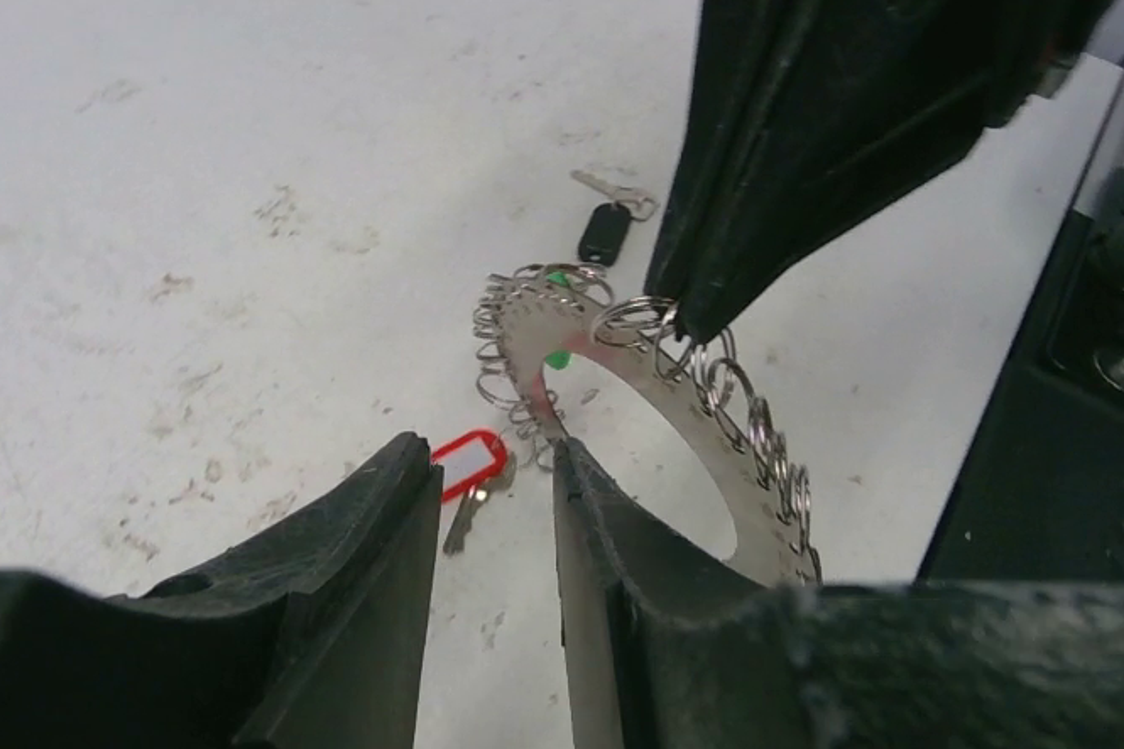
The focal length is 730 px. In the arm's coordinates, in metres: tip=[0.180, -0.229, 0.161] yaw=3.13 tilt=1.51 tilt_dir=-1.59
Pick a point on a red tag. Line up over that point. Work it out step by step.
Red tag: pixel (472, 459)
Spot straight below the gripper: (462, 648)
Gap right in the image ≈ 0.000 m
Gap up in the image ≈ 0.079 m
Image right, in the arm's axes = (cos(yaw), sin(yaw)) = (cos(3.13), sin(3.13)) = (-1.000, 0.012)
Image up, in the arm's axes = (-sin(yaw), cos(yaw)) = (-0.012, -1.000)
Move = gap right × image right + gap up × image up = 0.000 × (-1.000, 0.012) + 0.079 × (-0.012, -1.000) = (-0.001, -0.079) m
Target = tip + move = (0.180, -0.229) + (-0.001, -0.079) = (0.179, -0.308) m
Length of the move = √((-0.001)² + (-0.079)²) = 0.079 m
Lined up already (within 0.02 m)? 0.079 ≥ 0.02, so no
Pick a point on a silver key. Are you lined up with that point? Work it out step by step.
Silver key: pixel (631, 196)
Spot straight below the gripper: (462, 648)
Gap right in the image ≈ 0.083 m
Gap up in the image ≈ 0.247 m
Image right, in the arm's axes = (cos(yaw), sin(yaw)) = (cos(3.13), sin(3.13)) = (-1.000, 0.012)
Image up, in the arm's axes = (-sin(yaw), cos(yaw)) = (-0.012, -1.000)
Move = gap right × image right + gap up × image up = 0.083 × (-1.000, 0.012) + 0.247 × (-0.012, -1.000) = (-0.086, -0.246) m
Target = tip + move = (0.180, -0.229) + (-0.086, -0.246) = (0.094, -0.475) m
Length of the move = √((-0.086)² + (-0.246)²) = 0.261 m
Lined up (within 0.02 m)? 0.261 ≥ 0.02, so no
